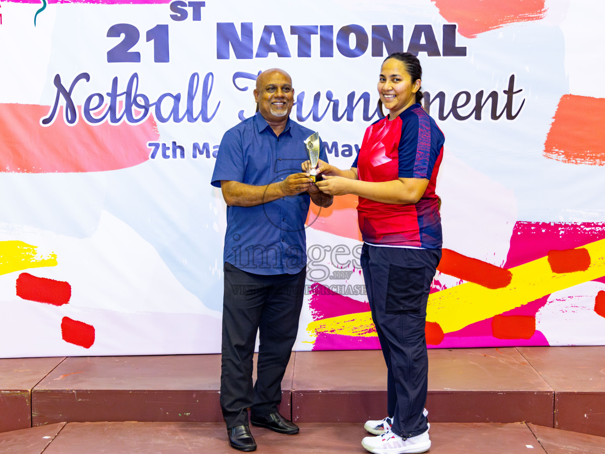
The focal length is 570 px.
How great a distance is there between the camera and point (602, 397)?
265 centimetres

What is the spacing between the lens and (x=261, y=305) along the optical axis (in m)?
2.44

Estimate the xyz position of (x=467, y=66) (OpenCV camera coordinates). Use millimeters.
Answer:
(918, -892, 3182)

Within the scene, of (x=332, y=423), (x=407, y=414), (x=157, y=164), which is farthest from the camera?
(x=157, y=164)

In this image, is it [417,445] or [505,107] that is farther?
[505,107]

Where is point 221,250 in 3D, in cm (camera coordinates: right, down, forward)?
(-46, 13, 322)

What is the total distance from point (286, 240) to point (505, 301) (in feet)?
5.13

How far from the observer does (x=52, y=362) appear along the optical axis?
10.2 feet

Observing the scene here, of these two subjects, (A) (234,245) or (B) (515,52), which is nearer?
(A) (234,245)

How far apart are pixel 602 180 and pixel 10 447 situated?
331cm

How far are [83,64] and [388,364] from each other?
2264mm

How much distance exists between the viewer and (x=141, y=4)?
312 centimetres

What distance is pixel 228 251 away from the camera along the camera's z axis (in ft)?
7.90

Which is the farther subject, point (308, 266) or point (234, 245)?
point (308, 266)

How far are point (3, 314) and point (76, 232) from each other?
612mm

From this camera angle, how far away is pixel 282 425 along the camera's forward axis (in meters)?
2.55

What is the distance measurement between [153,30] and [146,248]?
3.95 feet

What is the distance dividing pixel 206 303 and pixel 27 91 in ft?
5.01

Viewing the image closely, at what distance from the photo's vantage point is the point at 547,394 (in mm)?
2642

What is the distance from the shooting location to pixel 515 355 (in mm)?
3168

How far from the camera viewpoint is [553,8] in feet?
10.4

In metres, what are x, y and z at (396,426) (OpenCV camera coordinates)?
(0.37, 0.80, 2.28)

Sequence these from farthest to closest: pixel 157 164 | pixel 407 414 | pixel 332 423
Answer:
pixel 157 164
pixel 332 423
pixel 407 414
